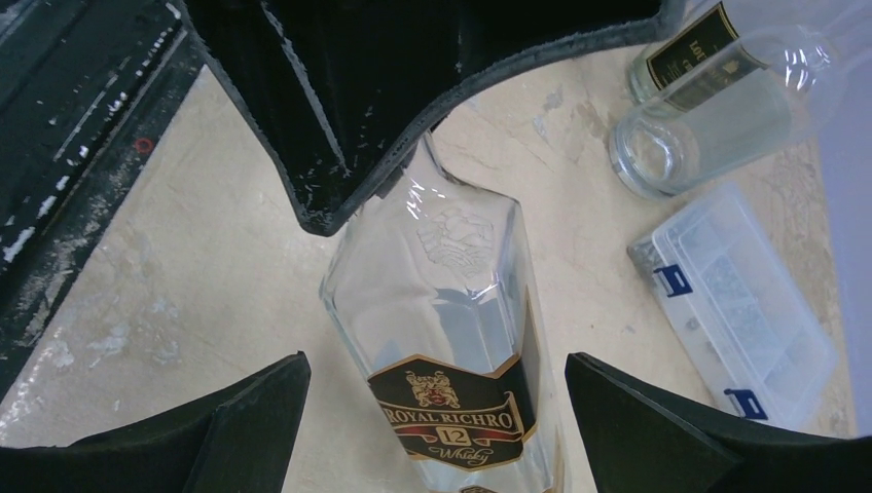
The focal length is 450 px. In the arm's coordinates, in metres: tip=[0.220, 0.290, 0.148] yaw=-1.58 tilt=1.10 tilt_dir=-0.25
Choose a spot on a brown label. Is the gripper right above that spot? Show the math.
Brown label: pixel (710, 33)
Spot straight below the gripper: (437, 361)
Offset right in the image ≈ 0.287 m
Offset up in the image ≈ 0.292 m
Image right, in the arm's axes = (cos(yaw), sin(yaw)) = (cos(-1.58), sin(-1.58)) = (-0.009, -1.000)
Image up, in the arm's axes = (-sin(yaw), cos(yaw)) = (1.000, -0.009)
Move = offset right · image right + offset up · image up = 0.287 · (-0.009, -1.000) + 0.292 · (1.000, -0.009) = (0.289, -0.290) m
New position = tip + move = (0.220, 0.290) + (0.289, -0.290) = (0.509, 0.000) m
Length of the move = √(0.289² + (-0.290)²) = 0.409 m
Lined up (within 0.02 m)? 0.409 ≥ 0.02, so no
